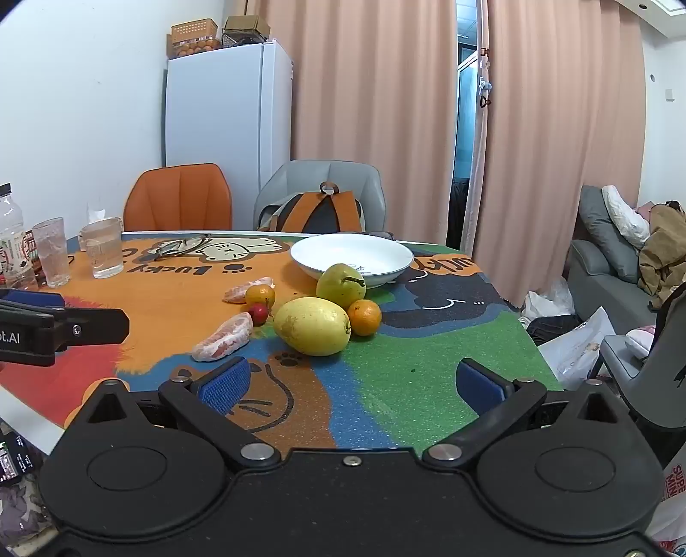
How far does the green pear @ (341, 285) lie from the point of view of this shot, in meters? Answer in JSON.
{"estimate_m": 0.364}

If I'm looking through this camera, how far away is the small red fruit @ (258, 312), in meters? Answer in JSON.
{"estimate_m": 0.375}

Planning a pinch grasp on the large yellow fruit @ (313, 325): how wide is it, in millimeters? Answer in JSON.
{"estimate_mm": 80}

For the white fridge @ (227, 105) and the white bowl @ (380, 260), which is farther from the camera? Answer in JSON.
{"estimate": "white fridge"}

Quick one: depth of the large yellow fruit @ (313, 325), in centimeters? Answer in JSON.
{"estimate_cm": 30.3}

